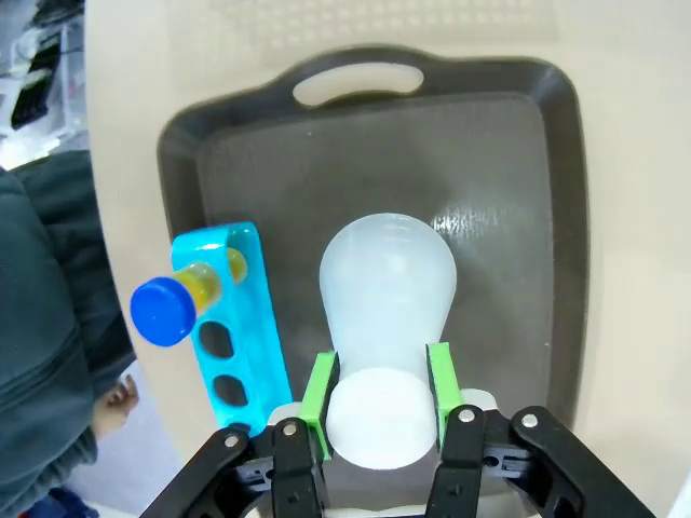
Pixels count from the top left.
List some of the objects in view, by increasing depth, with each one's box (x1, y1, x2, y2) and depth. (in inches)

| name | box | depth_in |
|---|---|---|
| tube with blue cap | [131, 248, 247, 346] | 6.9 |
| dark gray tray | [159, 49, 587, 508] | 9.7 |
| blue tube rack | [172, 222, 293, 437] | 9.9 |

